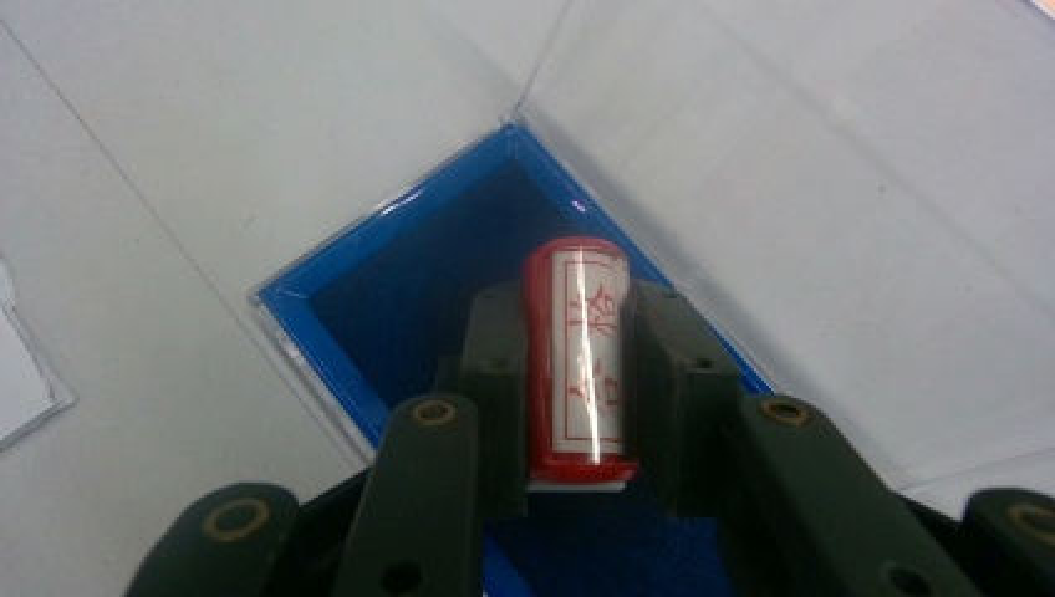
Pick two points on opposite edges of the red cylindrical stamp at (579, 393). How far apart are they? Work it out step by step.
Actual size: about 4.0 cm
Opposite edges: (573, 237), (583, 483)
Apparent size = sqrt((583 - 573)^2 + (483 - 237)^2) = 246 px
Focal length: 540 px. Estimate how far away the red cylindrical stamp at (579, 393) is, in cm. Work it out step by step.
Distance from the camera = focal length * actual size / apparent size = 540 * 4.0 / 246 = 8.8 cm
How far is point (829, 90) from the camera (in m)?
0.189
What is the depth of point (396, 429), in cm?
6.6
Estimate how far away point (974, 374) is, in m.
0.161
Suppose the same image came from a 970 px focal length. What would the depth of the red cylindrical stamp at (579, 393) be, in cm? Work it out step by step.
Distance from the camera = focal length * actual size / apparent size = 970 * 4.0 / 246 = 15.8 cm
